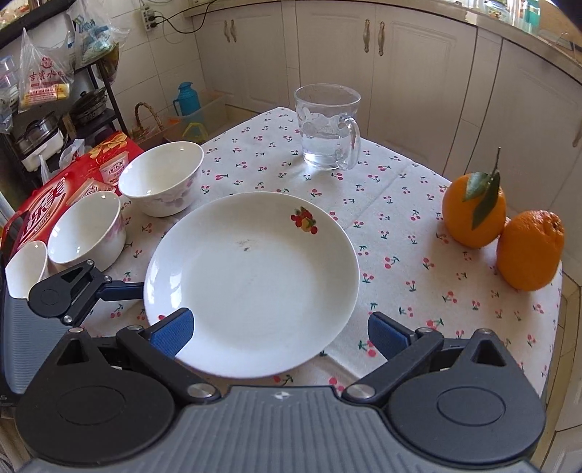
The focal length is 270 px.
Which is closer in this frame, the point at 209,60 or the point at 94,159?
the point at 94,159

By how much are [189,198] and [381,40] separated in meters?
0.940

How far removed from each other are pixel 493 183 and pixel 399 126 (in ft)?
2.961

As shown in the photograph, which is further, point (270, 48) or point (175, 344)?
point (270, 48)

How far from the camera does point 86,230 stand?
28.0 centimetres

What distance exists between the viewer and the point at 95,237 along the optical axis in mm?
290

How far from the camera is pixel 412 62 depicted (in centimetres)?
70.1

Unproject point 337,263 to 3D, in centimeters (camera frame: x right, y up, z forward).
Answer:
(4.7, -1.2, 22.9)

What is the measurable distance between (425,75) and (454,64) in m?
0.124

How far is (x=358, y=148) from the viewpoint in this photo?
0.900 feet

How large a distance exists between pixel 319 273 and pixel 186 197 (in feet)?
0.554

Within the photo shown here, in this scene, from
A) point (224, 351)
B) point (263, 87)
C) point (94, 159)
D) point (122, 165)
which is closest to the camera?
point (224, 351)

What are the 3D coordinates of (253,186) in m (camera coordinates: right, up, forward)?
(-0.036, 0.079, 0.330)

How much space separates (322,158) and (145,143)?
2.751 ft

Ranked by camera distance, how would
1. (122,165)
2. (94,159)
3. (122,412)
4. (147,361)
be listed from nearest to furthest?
(122,412) < (147,361) < (122,165) < (94,159)

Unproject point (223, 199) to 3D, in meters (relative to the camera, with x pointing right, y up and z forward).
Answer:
(-0.060, 0.052, 0.268)

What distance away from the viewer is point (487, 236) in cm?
21.6

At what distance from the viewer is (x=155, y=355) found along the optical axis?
0.240 ft

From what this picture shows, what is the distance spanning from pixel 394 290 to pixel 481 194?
125mm

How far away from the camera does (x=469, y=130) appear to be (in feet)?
2.365

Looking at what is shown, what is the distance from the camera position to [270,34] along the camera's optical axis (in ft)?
3.261

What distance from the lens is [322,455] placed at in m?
0.035

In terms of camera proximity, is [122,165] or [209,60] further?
[209,60]
